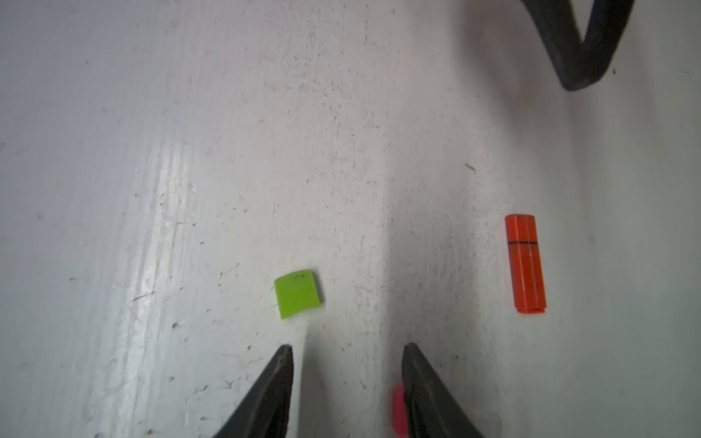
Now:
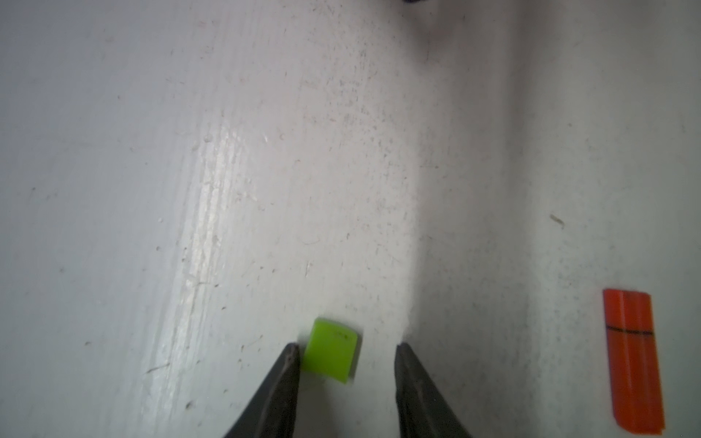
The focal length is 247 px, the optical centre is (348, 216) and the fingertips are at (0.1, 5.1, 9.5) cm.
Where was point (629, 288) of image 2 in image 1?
[521, 213]
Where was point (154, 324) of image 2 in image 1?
[137, 260]
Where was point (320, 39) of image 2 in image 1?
[275, 21]
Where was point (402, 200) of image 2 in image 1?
[351, 153]
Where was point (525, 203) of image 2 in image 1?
[446, 155]
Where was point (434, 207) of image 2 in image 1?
[377, 158]
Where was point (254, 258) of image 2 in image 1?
[227, 201]
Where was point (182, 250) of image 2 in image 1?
[159, 196]
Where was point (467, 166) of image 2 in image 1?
[401, 127]
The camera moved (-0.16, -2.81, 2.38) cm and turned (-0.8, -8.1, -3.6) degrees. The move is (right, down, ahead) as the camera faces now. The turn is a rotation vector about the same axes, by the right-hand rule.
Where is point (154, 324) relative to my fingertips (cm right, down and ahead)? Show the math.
Match in image 1: (137, 260)
Lens distortion: small
Corrected for the turn = (137, 260) rotated by (0.8, 8.1, 3.6) degrees = (190, 241)
Shift in y = 241 − 324 = -83 px
Pixels from centre = 241 − 216 = 25 px
Depth = (focal length × move down − pixels from centre × move ahead) ÷ shift = (247 × (-2.81) − 25 × 2.38) ÷ (-83) = (-694.07 − 59.5) ÷ (-83) = -753.57 ÷ (-83) = 9.1 cm
Right of the camera ≈ -7.1 cm
Down from the camera ≈ 3.7 cm
From the fingertips = (right, down, depth) − fingertips = (-7.1, 3.7, 9.1) − (0.1, 5.1, 9.5) = (-7.2, -1.4, -0.4) cm
Between the fingers? no
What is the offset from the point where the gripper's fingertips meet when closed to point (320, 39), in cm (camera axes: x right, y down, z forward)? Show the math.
Match in image 1: (275, 21)
Lens distortion: small, but non-square pixels can throw off triangulation
Estimated depth ≈ 12.2 cm
Right of the camera ≈ -1.4 cm
Down from the camera ≈ -8.2 cm
From the fingertips = (right, down, depth) − fingertips = (-1.4, -8.2, 12.2) − (0.1, 5.1, 9.5) = (-1.5, -13.3, 2.7) cm
Between the fingers? no
